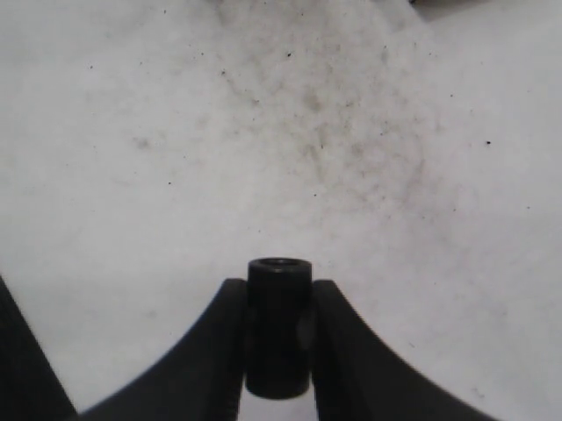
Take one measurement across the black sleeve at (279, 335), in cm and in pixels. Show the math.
True size ≈ 3.4 cm
Edges: (278, 399), (281, 258)
Apparent size = sqrt((281 - 278)^2 + (399 - 258)^2) = 141 px
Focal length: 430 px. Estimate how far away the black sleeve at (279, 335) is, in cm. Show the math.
Depth = focal length * true size / apparent size = 430 * 3.4 / 141 = 10.4 cm
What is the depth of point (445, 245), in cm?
34.4
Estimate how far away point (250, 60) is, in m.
0.336
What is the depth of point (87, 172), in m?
0.303
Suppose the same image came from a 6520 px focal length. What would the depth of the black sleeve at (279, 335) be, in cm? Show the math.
Depth = focal length * true size / apparent size = 6520 * 3.4 / 141 = 157.2 cm
